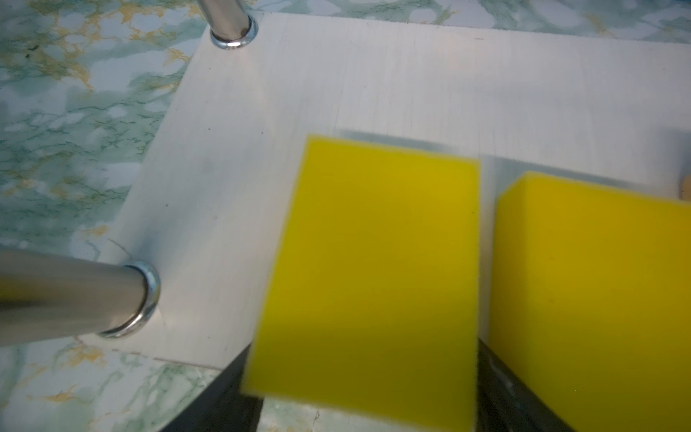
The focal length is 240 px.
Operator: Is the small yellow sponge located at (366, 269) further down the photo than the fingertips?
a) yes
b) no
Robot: b
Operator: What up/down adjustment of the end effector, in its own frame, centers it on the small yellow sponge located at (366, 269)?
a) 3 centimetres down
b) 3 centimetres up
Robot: b
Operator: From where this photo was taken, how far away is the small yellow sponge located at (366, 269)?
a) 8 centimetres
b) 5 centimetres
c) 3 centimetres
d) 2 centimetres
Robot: a
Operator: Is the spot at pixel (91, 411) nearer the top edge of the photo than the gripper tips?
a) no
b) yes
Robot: a
